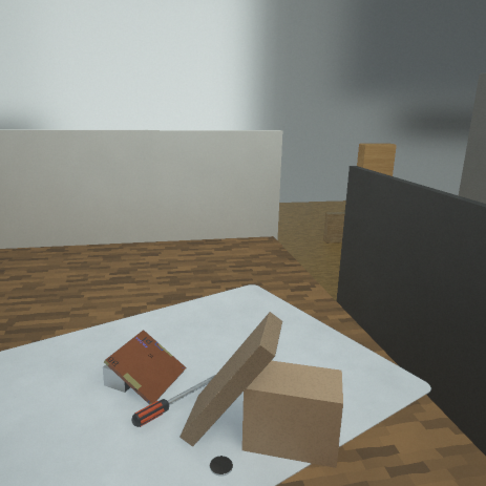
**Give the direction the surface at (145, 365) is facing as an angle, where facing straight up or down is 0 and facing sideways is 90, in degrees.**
32

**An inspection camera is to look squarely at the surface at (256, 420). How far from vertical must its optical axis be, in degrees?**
90

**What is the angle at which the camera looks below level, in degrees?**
18

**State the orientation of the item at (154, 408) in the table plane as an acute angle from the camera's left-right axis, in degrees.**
45

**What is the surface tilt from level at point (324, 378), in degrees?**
0

